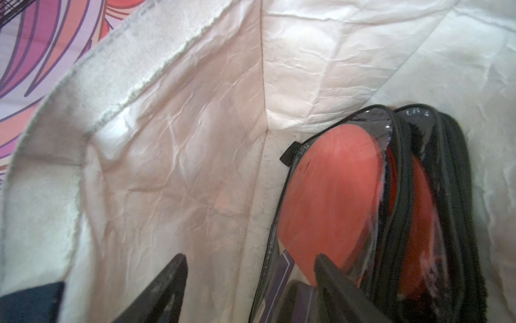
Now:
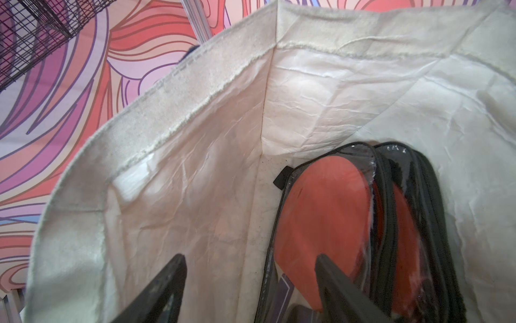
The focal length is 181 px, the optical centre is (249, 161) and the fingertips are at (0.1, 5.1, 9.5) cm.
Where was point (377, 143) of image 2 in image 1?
[395, 108]
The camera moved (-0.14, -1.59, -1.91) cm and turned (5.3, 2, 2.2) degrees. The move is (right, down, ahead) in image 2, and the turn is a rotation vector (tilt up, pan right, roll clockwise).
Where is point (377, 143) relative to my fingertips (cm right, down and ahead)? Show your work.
Match in image 1: (395, 108)
Lens distortion: small
Without the rotation = (395, 108) rotated by (-5.3, -2, -2.2) degrees = (380, 122)
Parallax in y = 122 - 143 = -21 px
Pixels from centre = 122 - 161 = -39 px
Depth = (focal length * move down - pixels from centre * move ahead) / parallax = (181 * (-1.59) - (-39) * (-1.91)) / (-21) = (-287.79 - 74.49) / (-21) = -362.28 / (-21) = 17.3 cm
Right of the camera = (x - centre x) * depth / focal length = (377 - 249) * 17.3 / 181 = 12.2 cm
Down from the camera = (y - centre y) * depth / focal length = (143 - 161) * 17.3 / 181 = -1.7 cm
From the fingertips = (right, down, depth) - fingertips = (12.2, -1.7, 17.3) - (0.1, 5.1, 9.5) = (12.1, -6.8, 7.8) cm
Between the fingers? no
